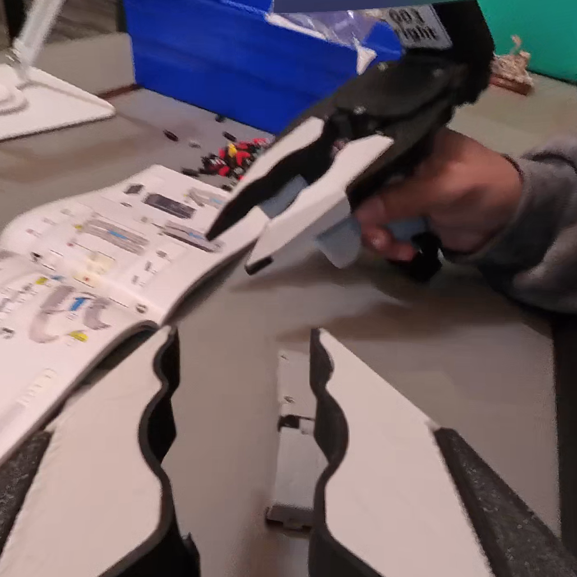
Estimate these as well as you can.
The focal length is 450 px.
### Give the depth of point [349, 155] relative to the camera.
27 cm

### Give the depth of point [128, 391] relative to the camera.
10 cm

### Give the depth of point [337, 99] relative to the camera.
31 cm

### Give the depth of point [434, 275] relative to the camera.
37 cm

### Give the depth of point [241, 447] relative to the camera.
21 cm

